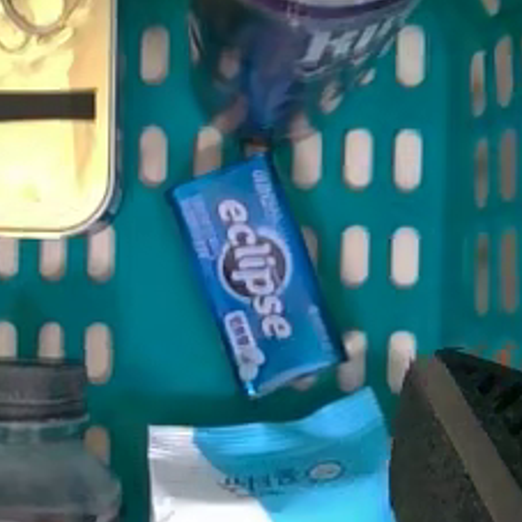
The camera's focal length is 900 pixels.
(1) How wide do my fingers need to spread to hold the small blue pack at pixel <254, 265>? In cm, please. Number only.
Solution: 3.7
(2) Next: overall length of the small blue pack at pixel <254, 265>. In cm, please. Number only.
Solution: 7.5
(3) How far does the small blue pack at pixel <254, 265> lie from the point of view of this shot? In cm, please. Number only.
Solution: 30.0
